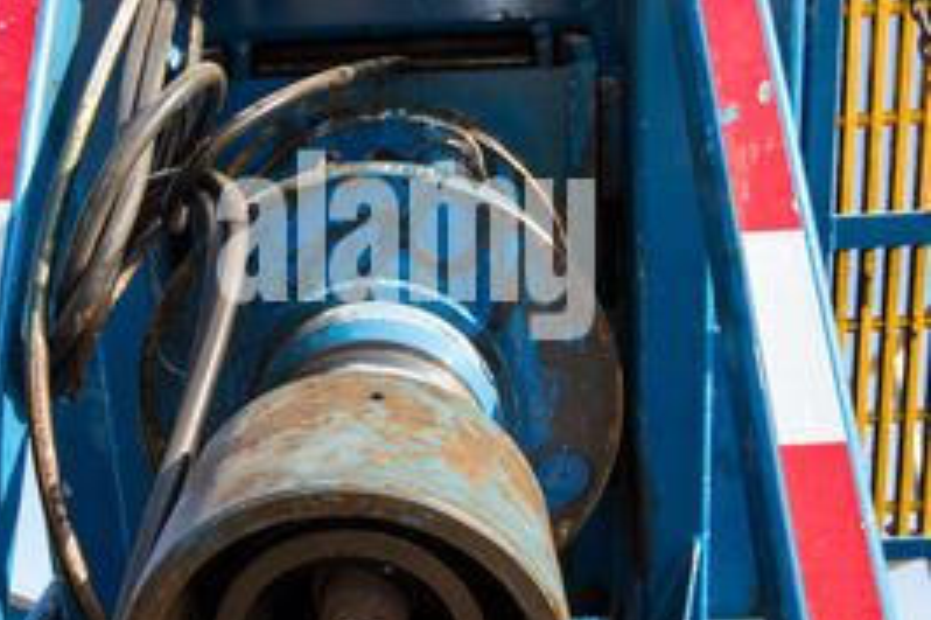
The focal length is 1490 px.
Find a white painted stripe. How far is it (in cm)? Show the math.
Location: (792, 338)
Edges: (771, 232), (810, 443)
Span in the image = sqrt((810 - 771)^2 + (443 - 232)^2) = 215 px
Real span: about 14.3 cm
Distance from the camera = focal length * real span / span in the image = 1490 * 14.3 / 215 = 99.1 cm
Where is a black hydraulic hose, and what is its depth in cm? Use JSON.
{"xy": [148, 530], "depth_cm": 91.5}
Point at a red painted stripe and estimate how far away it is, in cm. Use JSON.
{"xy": [747, 99], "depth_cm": 106.5}
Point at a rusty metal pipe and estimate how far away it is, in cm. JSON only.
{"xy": [299, 611], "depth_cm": 93.4}
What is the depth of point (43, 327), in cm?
104.8
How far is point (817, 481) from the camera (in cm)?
95.4
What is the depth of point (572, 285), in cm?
121.1
